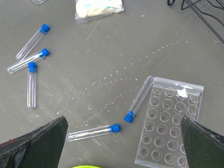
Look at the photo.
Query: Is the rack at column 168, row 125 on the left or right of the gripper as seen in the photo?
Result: right
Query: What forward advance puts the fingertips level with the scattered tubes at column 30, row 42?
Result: Looks like 10 inches.
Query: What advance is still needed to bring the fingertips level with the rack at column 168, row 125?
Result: That'd be 3 inches.
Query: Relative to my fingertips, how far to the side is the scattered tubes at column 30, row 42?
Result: 7 inches to the left, roughly.
